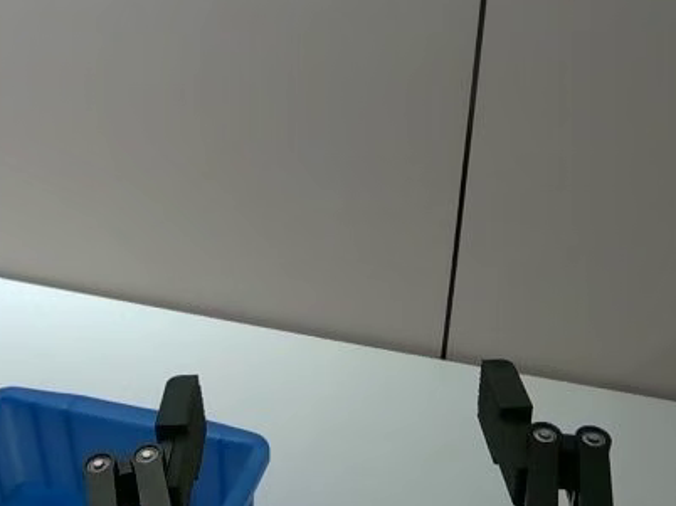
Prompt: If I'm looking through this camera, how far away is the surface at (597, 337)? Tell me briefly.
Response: 534 millimeters.

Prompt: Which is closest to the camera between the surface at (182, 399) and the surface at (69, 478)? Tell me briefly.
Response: The surface at (182, 399) is nearer.

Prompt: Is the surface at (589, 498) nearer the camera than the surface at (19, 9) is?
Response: Yes

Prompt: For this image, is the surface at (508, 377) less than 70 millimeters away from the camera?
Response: No

